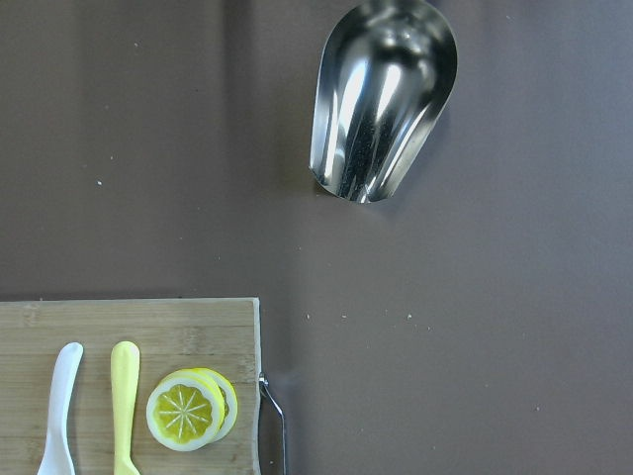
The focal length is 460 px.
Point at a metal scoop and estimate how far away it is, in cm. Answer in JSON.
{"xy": [388, 71], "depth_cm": 33.8}
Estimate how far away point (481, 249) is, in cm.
35.9
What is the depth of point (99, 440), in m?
0.36
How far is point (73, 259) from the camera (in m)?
0.38
